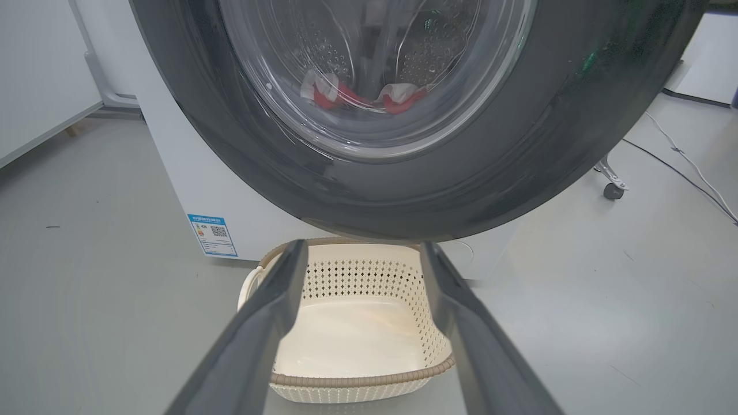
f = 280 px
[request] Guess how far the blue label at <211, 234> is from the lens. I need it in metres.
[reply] Around 0.524 metres.
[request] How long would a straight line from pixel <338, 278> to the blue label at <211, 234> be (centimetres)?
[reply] Around 25.1 centimetres.
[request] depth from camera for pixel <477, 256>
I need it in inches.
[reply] Around 21.0 inches.
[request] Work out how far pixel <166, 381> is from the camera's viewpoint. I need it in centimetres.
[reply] Around 41.4 centimetres.
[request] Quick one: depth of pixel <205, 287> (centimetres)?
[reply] Around 54.5 centimetres.
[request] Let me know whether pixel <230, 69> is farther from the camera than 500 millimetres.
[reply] Nope.
